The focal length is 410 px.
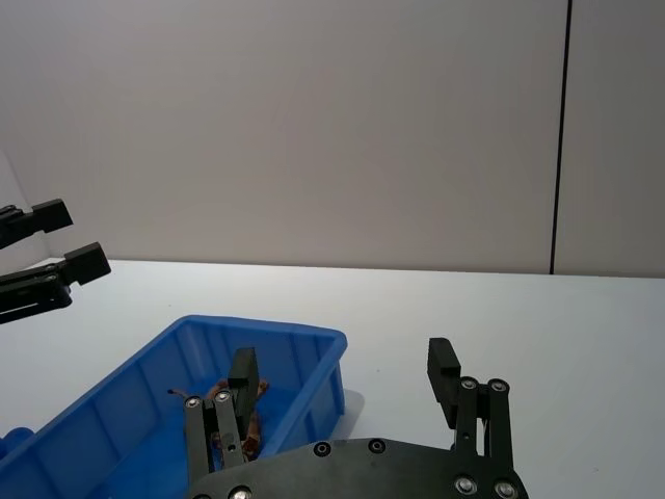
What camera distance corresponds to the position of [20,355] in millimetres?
517

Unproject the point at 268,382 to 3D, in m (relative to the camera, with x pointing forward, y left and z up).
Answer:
(0.390, 0.059, -0.126)

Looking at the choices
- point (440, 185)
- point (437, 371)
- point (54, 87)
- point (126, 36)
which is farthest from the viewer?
point (54, 87)

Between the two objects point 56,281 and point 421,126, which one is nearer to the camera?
point 56,281

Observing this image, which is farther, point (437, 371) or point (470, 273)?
point (470, 273)

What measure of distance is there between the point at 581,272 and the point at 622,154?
0.150m

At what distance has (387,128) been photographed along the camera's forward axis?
523mm

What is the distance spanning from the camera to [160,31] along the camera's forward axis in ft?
1.870

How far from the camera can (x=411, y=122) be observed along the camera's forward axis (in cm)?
50.9

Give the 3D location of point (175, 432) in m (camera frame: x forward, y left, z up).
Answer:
(0.354, 0.135, -0.159)

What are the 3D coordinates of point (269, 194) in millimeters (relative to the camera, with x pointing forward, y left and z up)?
(625, 93, 84)

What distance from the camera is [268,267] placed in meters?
0.657

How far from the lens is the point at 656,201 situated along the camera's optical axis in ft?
1.471

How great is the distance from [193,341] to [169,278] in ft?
0.982

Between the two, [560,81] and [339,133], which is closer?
[560,81]

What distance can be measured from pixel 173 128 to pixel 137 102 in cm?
6.9

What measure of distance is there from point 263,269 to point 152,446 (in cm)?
34.0

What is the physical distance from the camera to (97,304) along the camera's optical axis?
619mm

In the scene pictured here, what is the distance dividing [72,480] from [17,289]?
0.177 m

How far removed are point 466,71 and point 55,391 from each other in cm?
58.1

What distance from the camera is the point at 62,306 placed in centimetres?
21.3

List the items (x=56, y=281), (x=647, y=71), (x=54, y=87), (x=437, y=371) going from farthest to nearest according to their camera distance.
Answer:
1. (x=54, y=87)
2. (x=647, y=71)
3. (x=56, y=281)
4. (x=437, y=371)

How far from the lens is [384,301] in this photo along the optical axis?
0.514 m
